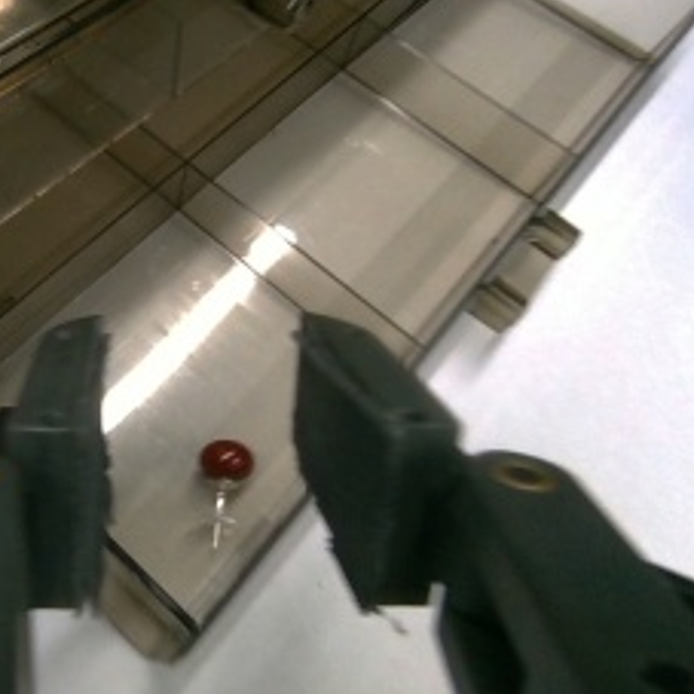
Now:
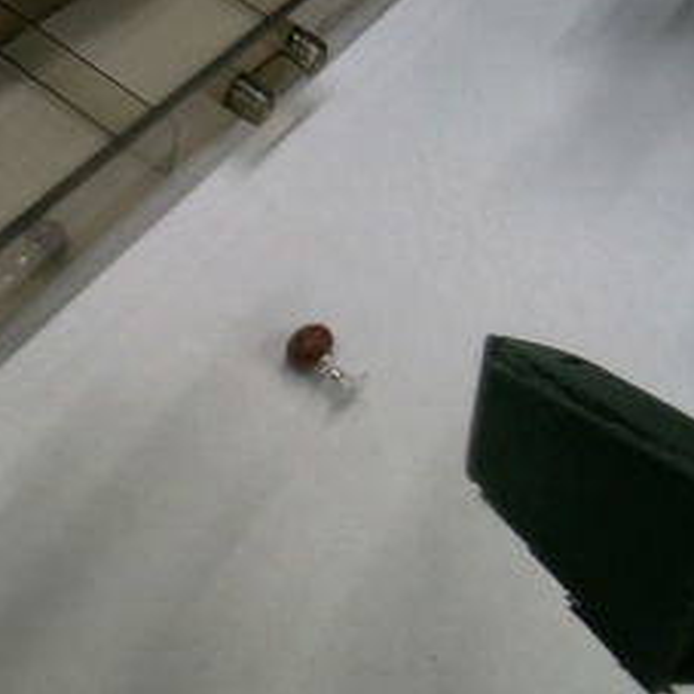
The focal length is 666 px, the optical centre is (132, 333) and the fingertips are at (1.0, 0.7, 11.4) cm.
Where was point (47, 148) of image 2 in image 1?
[243, 337]
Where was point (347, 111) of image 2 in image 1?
[578, 287]
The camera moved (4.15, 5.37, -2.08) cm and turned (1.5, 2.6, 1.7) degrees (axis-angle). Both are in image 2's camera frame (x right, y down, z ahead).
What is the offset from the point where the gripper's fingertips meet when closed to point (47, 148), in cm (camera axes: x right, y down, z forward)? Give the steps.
In image 1: (243, 337)
Lens distortion: small
Without the rotation = (243, 337) rotated by (-1.5, -2.6, -1.7) degrees = (213, 352)
Shift in y = 352 - 148 = 204 px
Pixels from centre = 352 - 333 = 19 px
Depth = (focal length × move down - pixels from centre × move ahead) / shift = (666 × 5.37 - 19 × (-2.08)) / 204 = (3576.42 - (-39.52)) / 204 = 3615.94 / 204 = 17.7 cm
Right of the camera = (x - centre x) × depth / focal length = (47 - 132) × 17.7 / 666 = -2.3 cm
Down from the camera = (y - centre y) × depth / focal length = (148 - 333) × 17.7 / 666 = -4.9 cm
Offset = (right, down, depth) - fingertips = (-2.3, -4.9, 17.7) - (1.0, 0.7, 11.4) = (-3.3, -5.6, 6.3) cm
Would closing now pinch that exact spot? no
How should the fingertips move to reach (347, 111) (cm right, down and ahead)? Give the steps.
In image 1: (578, 287)
Lens distortion: small
Without the rotation = (578, 287) rotated by (-1.5, -2.6, -1.7) degrees = (534, 293)
Shift in x = 534 - 347 = 187 px
Pixels from centre = 534 - 132 = 402 px
Depth = (focal length × move right - pixels from centre × move ahead) / shift = (666 × 4.15 - 402 × (-2.08)) / 187 = (2763.9 - (-836.16)) / 187 = 3600.06 / 187 = 19.3 cm
Right of the camera = (x - centre x) × depth / focal length = (347 - 132) × 19.3 / 666 = 6.2 cm
Down from the camera = (y - centre y) × depth / focal length = (111 - 333) × 19.3 / 666 = -6.4 cm
Offset = (right, down, depth) - fingertips = (6.2, -6.4, 19.3) - (1.0, 0.7, 11.4) = (5.2, -7.1, 7.9) cm
Would closing now pinch that exact spot? no
